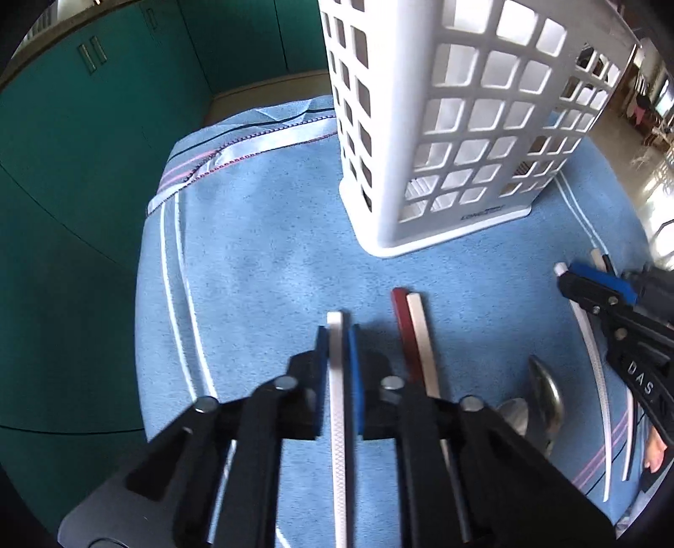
Find the depth of the spot at (x=124, y=201). Answer in metres. -> 0.467
What depth would a depth sensor at the camera report for the spot at (x=461, y=175) in metres? -> 0.095
The spot at (x=373, y=293) from the spot at (x=432, y=377), distance in metres? -> 0.055
Depth-wise, the spot at (x=300, y=75) or the spot at (x=432, y=377): which comes first? -> spot at (x=432, y=377)
In terms of depth, which comes first from the camera: the spot at (x=373, y=293) or the spot at (x=416, y=208)? -> spot at (x=416, y=208)
Give me the depth of the spot at (x=312, y=200). Answer in metres. -> 0.160
How far would I have to move to get from the spot at (x=461, y=175) to the spot at (x=416, y=208) in a straight line in metres? -> 0.026
